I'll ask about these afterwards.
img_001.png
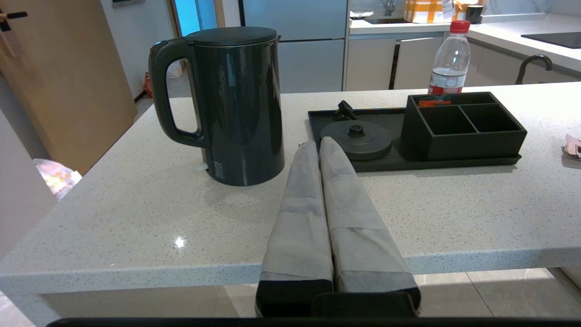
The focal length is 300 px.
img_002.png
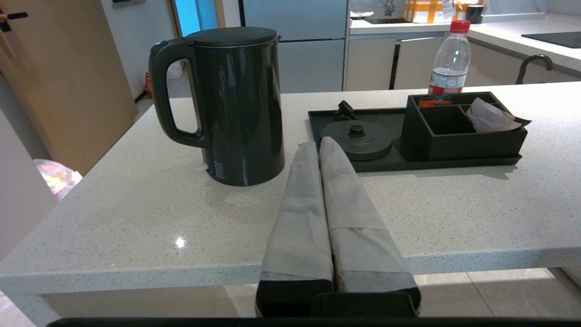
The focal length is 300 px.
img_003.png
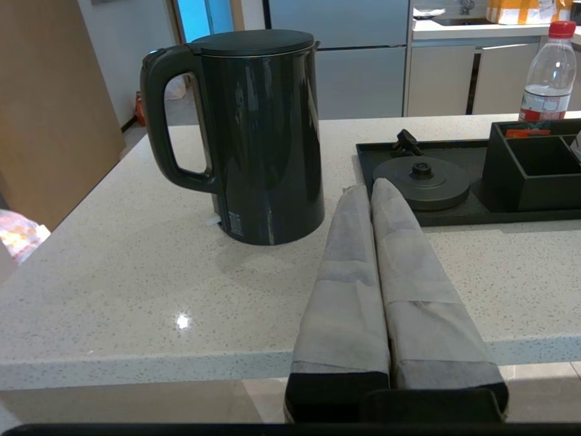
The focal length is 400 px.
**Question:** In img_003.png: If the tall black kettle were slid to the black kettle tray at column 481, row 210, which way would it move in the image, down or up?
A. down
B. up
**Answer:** A. down

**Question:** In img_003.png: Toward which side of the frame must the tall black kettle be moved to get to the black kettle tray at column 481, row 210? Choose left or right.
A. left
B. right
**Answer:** B. right

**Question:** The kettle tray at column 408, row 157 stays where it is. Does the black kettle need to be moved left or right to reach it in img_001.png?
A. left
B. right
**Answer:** B. right

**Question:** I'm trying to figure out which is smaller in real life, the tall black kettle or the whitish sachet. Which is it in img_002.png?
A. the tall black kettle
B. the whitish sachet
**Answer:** B. the whitish sachet

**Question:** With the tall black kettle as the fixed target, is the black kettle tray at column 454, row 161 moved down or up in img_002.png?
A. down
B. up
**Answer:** B. up

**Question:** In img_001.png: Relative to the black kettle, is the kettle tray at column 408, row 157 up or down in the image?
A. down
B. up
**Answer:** A. down

